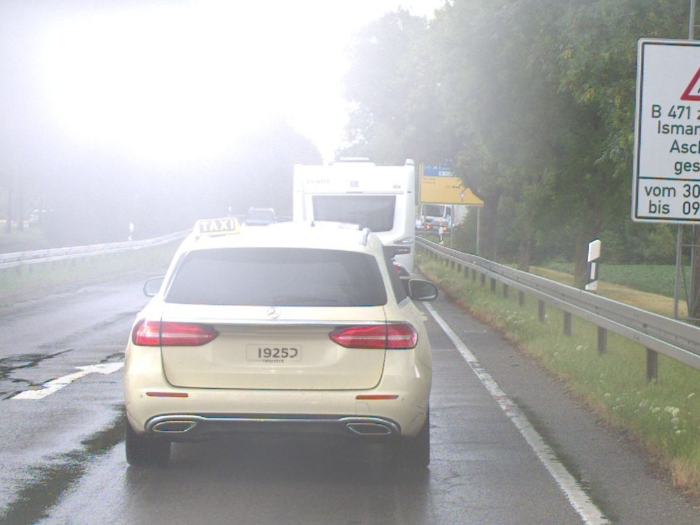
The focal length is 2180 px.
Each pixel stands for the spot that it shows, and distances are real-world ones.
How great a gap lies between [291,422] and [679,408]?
4980 millimetres

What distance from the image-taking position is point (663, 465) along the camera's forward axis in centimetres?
1358

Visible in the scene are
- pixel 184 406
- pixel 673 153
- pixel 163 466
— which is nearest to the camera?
pixel 184 406

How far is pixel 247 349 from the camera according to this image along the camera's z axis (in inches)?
482

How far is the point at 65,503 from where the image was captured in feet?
39.0

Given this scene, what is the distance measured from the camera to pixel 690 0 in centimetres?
3364

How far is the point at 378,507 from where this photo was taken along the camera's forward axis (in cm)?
1178

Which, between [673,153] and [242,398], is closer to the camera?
[242,398]

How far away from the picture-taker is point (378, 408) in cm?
1210

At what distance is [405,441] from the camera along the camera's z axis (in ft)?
39.9

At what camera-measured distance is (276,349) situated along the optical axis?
12.2 meters

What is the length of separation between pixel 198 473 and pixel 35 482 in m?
0.93

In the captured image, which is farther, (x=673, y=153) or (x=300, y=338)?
(x=673, y=153)

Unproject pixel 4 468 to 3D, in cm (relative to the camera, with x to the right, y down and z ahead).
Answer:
(-214, 127, 1353)

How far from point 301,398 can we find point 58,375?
29.3ft

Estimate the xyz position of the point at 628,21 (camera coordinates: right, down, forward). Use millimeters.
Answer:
(4152, -3565, 32427)

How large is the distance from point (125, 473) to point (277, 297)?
4.21ft

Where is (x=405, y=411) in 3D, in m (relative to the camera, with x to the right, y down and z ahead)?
(0.31, 0.83, 12.15)

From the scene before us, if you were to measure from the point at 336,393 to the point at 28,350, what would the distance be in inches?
518

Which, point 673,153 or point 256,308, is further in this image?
point 673,153

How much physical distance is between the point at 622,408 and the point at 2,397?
17.2ft

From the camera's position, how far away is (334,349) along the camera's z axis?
39.5 feet

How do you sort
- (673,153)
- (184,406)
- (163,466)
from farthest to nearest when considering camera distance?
(673,153), (163,466), (184,406)
